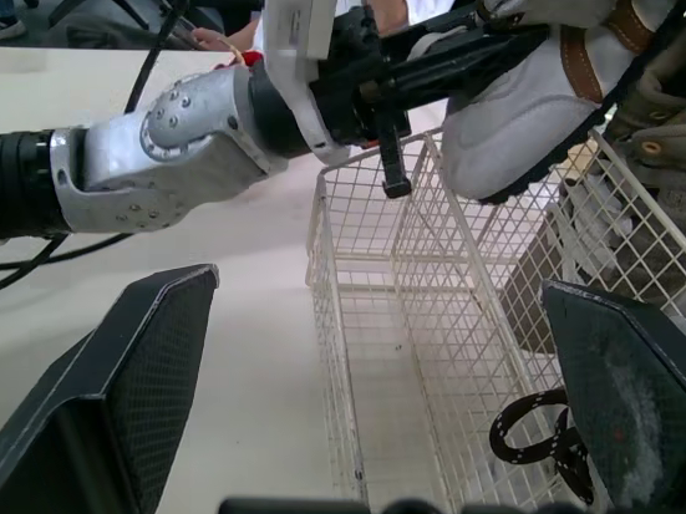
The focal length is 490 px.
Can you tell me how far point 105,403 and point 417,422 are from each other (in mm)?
264

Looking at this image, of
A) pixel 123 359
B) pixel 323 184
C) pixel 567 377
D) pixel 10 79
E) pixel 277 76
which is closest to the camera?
pixel 123 359

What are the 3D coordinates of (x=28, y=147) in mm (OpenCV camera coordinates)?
(-154, -53, 239)

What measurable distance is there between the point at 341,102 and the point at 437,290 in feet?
0.65

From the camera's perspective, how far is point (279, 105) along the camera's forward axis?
0.740 ft

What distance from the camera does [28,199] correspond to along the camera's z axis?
9.51 inches

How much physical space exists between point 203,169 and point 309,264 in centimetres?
14.3

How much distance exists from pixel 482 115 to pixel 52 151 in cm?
20.5

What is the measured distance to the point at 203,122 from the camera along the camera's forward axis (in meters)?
0.23

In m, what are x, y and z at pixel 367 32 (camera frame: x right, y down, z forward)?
(0.010, -0.094, 0.205)

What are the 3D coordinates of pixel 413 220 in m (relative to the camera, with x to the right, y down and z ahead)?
(0.053, -0.027, 0.366)

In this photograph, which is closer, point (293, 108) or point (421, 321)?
point (293, 108)

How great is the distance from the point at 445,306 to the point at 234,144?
20.2 centimetres

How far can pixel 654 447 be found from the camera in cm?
6.5

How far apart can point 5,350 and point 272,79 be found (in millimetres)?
239

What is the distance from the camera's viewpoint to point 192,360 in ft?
0.29

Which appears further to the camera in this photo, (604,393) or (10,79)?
(10,79)

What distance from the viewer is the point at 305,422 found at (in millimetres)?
291

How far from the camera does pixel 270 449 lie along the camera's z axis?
276 millimetres

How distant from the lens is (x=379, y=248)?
15.29 inches

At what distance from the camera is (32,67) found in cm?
56.7

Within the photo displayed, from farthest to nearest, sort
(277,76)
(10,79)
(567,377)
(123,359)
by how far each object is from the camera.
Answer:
(10,79) → (277,76) → (567,377) → (123,359)

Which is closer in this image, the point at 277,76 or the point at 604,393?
the point at 604,393
